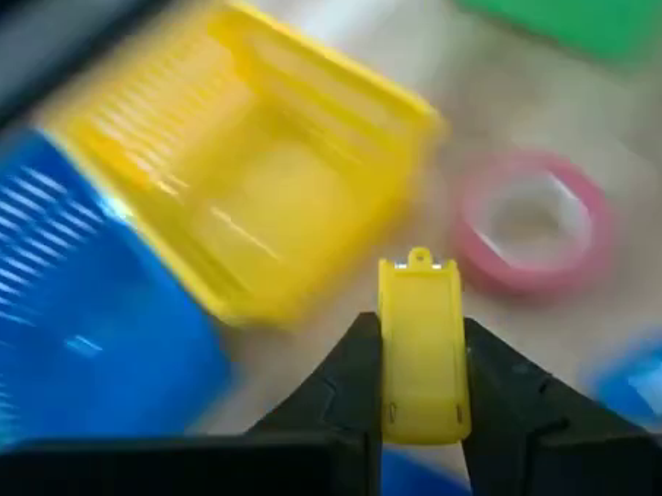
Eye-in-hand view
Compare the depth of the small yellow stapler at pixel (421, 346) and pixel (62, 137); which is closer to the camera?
small yellow stapler at pixel (421, 346)
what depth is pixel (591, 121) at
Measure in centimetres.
22.7
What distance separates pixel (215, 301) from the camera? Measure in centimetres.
16.7
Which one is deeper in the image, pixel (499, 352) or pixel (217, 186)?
pixel (217, 186)
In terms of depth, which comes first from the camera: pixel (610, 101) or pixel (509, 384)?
pixel (509, 384)
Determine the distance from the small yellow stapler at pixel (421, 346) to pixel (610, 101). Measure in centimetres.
20.9
